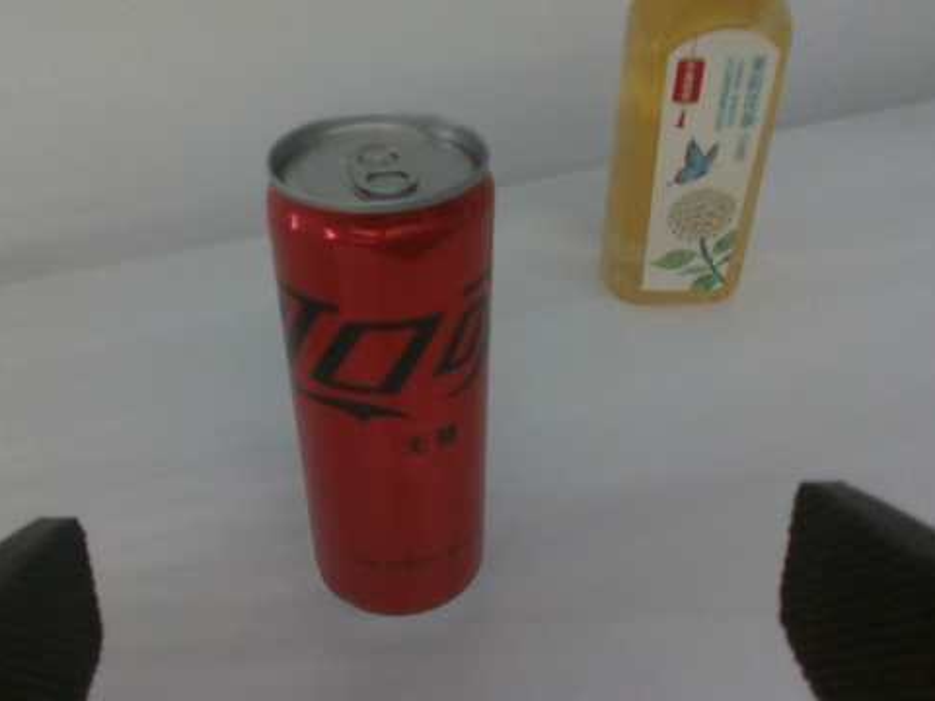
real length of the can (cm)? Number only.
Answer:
14.8
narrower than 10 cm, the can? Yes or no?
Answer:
Yes
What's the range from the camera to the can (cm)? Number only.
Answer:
22.1
